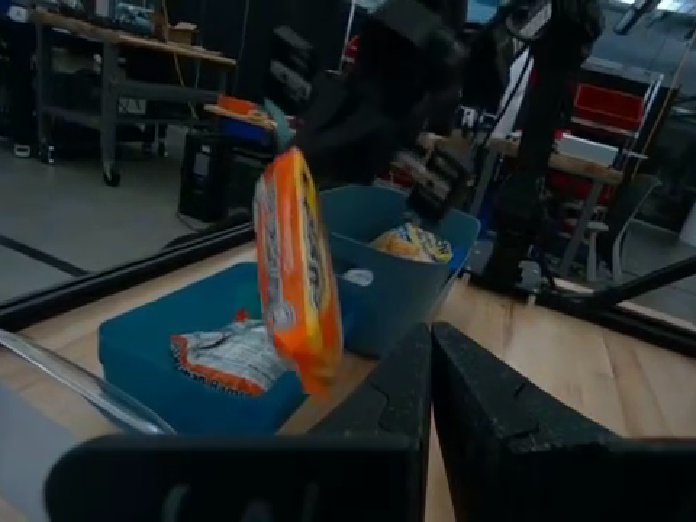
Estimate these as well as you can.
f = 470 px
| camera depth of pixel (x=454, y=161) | 12.6 inches |
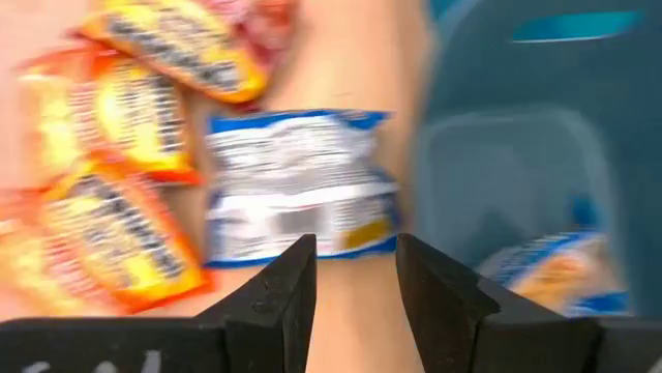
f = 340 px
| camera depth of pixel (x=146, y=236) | 8.0 inches |
